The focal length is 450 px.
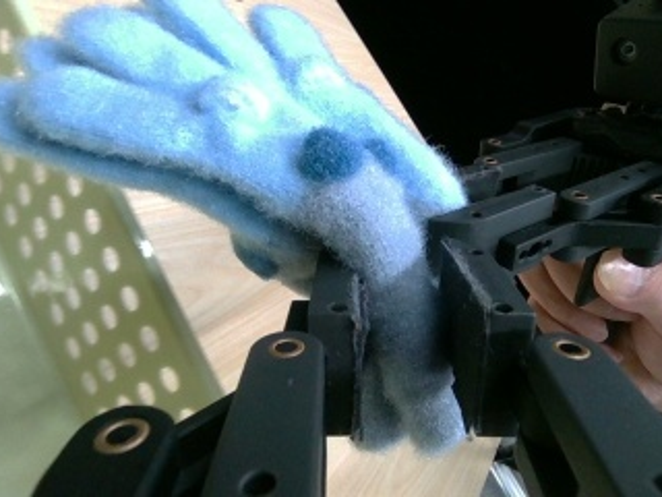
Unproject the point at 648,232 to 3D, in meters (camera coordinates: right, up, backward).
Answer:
(0.090, 0.004, -0.120)

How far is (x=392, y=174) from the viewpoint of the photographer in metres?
0.10

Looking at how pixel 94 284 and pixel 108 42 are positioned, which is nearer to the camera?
pixel 108 42

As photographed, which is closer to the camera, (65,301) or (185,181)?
(185,181)

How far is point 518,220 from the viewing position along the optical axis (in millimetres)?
121

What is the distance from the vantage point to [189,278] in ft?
0.85

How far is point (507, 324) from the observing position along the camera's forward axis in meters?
0.06

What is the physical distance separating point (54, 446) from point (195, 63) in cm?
16.6

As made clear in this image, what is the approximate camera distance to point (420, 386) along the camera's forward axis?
3.32 inches

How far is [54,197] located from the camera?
0.17 metres

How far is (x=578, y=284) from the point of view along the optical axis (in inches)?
6.41

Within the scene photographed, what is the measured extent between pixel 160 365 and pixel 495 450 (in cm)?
33.3

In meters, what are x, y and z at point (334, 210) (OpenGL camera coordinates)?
(0.001, 0.007, -0.085)

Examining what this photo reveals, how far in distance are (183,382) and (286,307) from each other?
149 millimetres

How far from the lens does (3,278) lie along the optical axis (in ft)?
0.64

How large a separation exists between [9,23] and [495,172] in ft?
0.59

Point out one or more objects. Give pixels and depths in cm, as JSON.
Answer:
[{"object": "grey-blue cuff", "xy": [400, 342], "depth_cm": 8.4}]

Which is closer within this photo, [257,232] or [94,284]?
[257,232]
